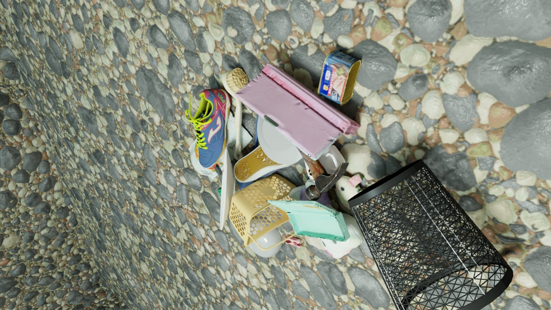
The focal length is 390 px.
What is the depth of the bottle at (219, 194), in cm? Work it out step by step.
Edges: (239, 190), (227, 218)
Actual span ≈ 10.3 cm
Apparent span = √((239 − 227)² + (218 − 190)²) = 30 px
Depth = focal length × actual span ÷ apparent span = 390 × 10.3 ÷ 30 = 133.9 cm
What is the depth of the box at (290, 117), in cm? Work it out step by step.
Edges: (250, 81), (335, 141)
Actual span ≈ 21.7 cm
Apparent span = √((335 − 250)² + (141 − 81)²) = 104 px
Depth = focal length × actual span ÷ apparent span = 390 × 21.7 ÷ 104 = 81.4 cm
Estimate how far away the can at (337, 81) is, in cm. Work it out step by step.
Edges: (345, 53), (332, 101)
Actual span ≈ 10.0 cm
Apparent span = √((345 − 332)² + (101 − 53)²) = 50 px
Depth = focal length × actual span ÷ apparent span = 390 × 10.0 ÷ 50 = 78.0 cm
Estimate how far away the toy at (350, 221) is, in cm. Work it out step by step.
Edges: (306, 182), (350, 252)
Actual span ≈ 20.6 cm
Apparent span = √((350 − 306)² + (252 − 182)²) = 83 px
Depth = focal length × actual span ÷ apparent span = 390 × 20.6 ÷ 83 = 96.8 cm
